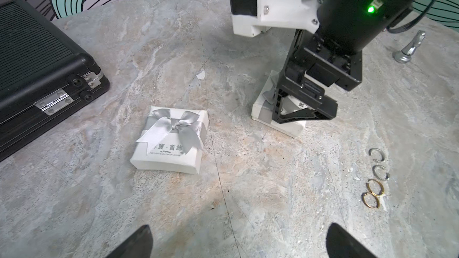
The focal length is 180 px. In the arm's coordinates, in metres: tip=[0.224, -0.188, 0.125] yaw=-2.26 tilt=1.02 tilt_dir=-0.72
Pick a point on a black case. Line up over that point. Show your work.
Black case: at (45, 79)
Where the gripper would land: (234, 237)
Error right in the image ≈ -0.236 m
Error up in the image ≈ 0.159 m
Image right, in the arm's axes = (cos(yaw), sin(yaw)) = (cos(-2.26), sin(-2.26)) = (-0.636, -0.772)
Image up, in the arm's axes = (-sin(yaw), cos(yaw)) = (0.772, -0.636)
Move = error right × image right + error up × image up = -0.236 × (-0.636, -0.772) + 0.159 × (0.772, -0.636) = (0.273, 0.081) m
New position = tip + move = (0.224, -0.188) + (0.273, 0.081) = (0.497, -0.107) m
Distance to move = √(0.273² + 0.081²) = 0.285 m
Lined up before the move (within 0.02 m)? 0.285 ≥ 0.02, so no
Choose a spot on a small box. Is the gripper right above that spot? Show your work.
Small box: at (167, 158)
Where the gripper would land: (234, 237)
Error right in the image ≈ -0.077 m
Error up in the image ≈ 0.071 m
Image right, in the arm's axes = (cos(yaw), sin(yaw)) = (cos(-2.26), sin(-2.26)) = (-0.636, -0.772)
Image up, in the arm's axes = (-sin(yaw), cos(yaw)) = (0.772, -0.636)
Move = error right × image right + error up × image up = -0.077 × (-0.636, -0.772) + 0.071 × (0.772, -0.636) = (0.104, 0.014) m
New position = tip + move = (0.224, -0.188) + (0.104, 0.014) = (0.328, -0.174) m
Distance to move = √(0.104² + 0.014²) = 0.105 m
Lined up (within 0.02 m)? 0.105 ≥ 0.02, so no
